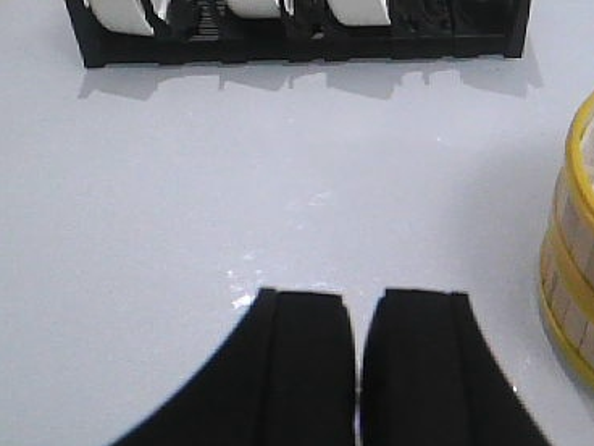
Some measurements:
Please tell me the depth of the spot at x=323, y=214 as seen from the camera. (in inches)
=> 23.4
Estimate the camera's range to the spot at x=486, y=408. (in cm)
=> 8.8
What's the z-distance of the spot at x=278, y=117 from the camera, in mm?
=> 670
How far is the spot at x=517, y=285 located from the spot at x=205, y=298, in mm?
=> 213
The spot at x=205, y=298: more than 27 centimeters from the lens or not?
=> Yep
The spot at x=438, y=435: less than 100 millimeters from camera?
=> Yep
